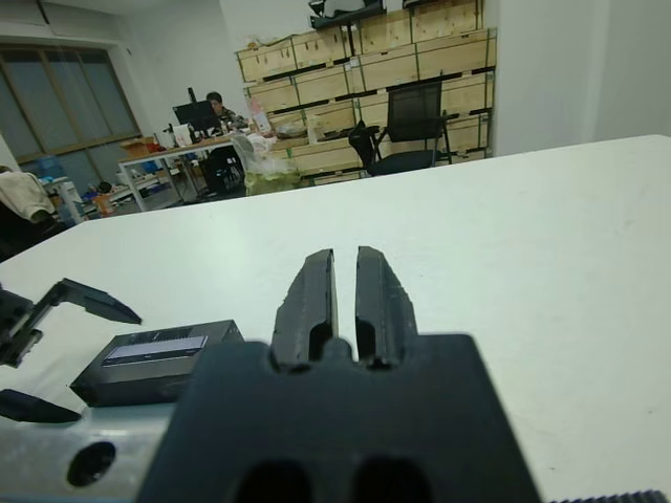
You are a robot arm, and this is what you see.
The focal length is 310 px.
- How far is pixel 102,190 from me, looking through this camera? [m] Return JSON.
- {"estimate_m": 4.04}
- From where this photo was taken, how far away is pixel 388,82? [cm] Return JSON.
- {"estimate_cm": 262}
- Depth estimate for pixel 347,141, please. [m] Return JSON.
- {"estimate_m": 2.70}
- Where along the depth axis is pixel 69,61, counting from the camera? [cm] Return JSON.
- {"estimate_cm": 387}
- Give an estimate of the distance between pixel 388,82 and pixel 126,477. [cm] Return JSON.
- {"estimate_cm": 301}
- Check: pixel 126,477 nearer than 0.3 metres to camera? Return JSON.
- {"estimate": true}
